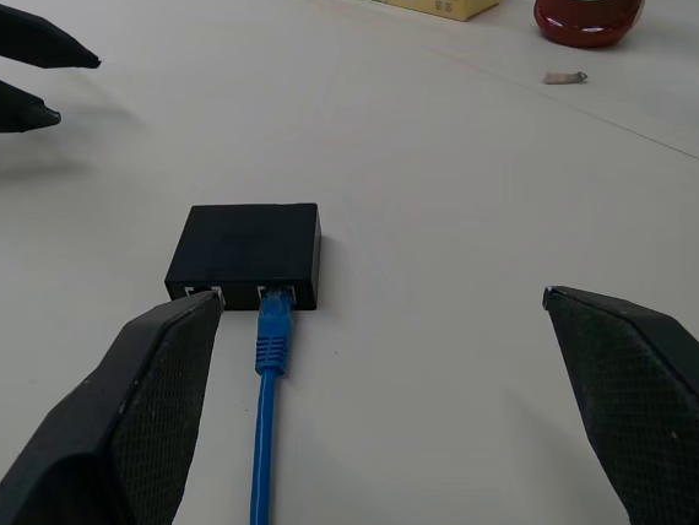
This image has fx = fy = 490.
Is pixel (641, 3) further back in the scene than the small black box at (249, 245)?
Yes.
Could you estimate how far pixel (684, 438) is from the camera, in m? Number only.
0.063
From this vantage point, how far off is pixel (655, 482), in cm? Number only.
6.9
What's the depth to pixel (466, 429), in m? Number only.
0.144
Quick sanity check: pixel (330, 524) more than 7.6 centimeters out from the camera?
Yes.
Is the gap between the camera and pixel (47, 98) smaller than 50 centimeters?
Yes.
